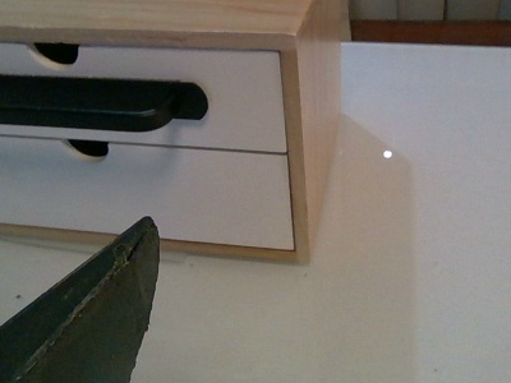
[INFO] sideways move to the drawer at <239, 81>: 2.6 in to the left
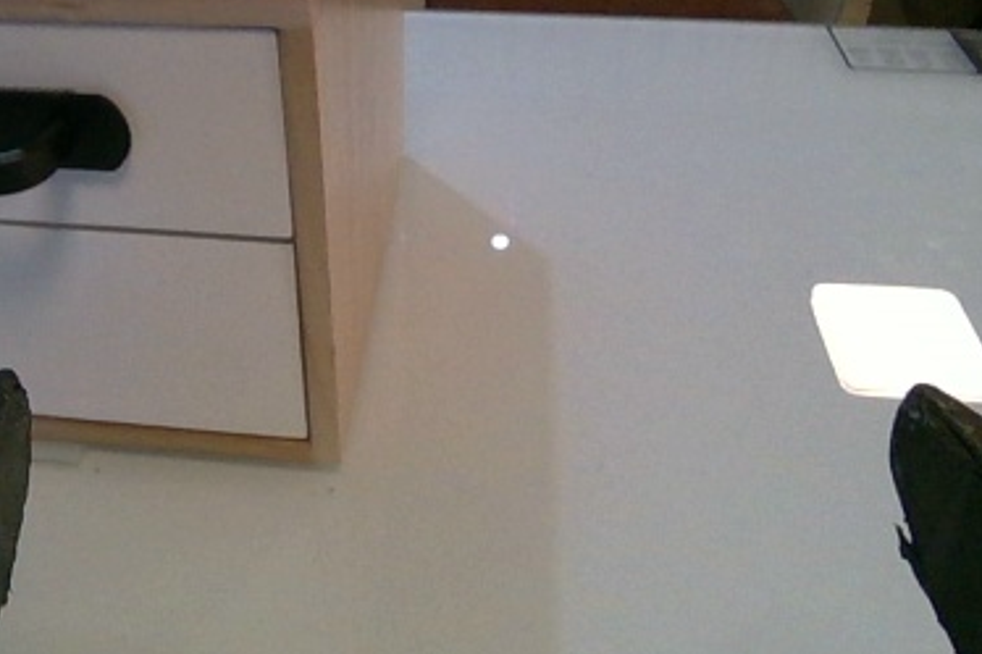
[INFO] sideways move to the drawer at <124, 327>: 4.1 in to the left
